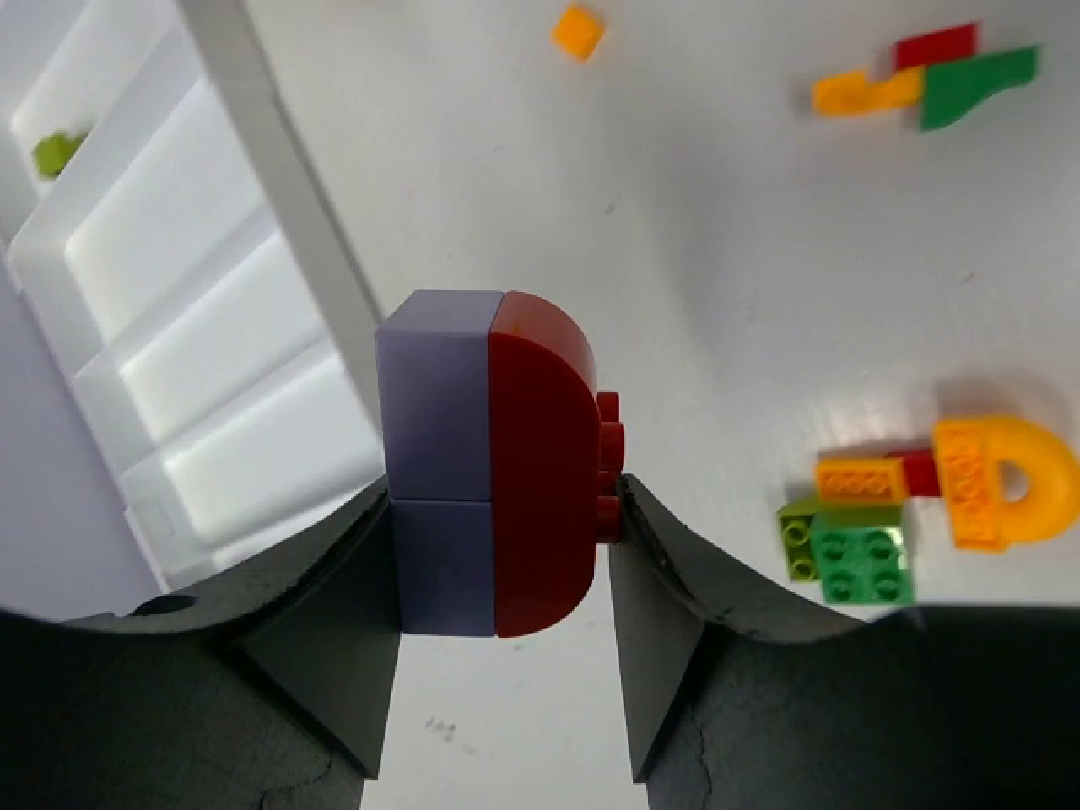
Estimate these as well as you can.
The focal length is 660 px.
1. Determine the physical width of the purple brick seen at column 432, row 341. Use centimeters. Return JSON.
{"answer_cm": 1.8}
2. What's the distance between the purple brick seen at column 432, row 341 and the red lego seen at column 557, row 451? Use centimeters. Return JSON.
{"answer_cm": 2.8}
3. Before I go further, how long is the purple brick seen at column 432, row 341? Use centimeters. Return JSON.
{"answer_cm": 4.0}
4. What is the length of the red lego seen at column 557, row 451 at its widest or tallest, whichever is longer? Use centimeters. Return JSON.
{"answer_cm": 6.0}
